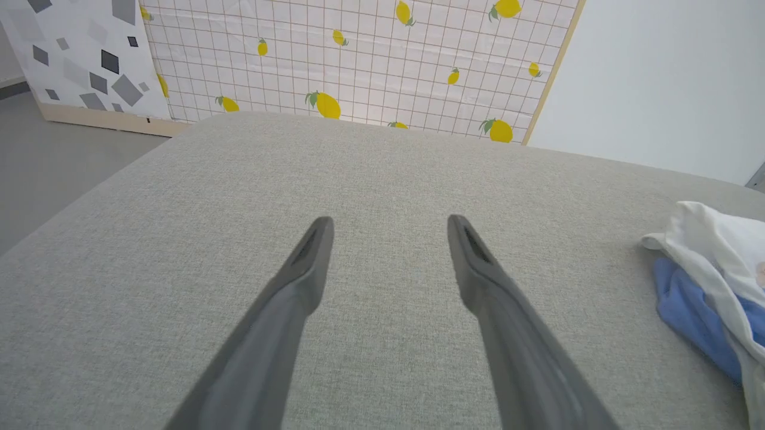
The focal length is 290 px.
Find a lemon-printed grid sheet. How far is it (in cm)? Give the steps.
Location: (431, 66)
Edges: (158, 71), (550, 71)
Apparent size = 550 − 158 = 392 px
Real size ≈ 127.2 cm
Depth = focal length × real size / apparent size = 290 × 127.2 / 392 = 94.1 cm
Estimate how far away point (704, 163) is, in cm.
115.9
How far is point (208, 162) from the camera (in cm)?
35.2
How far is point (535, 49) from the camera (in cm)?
85.0
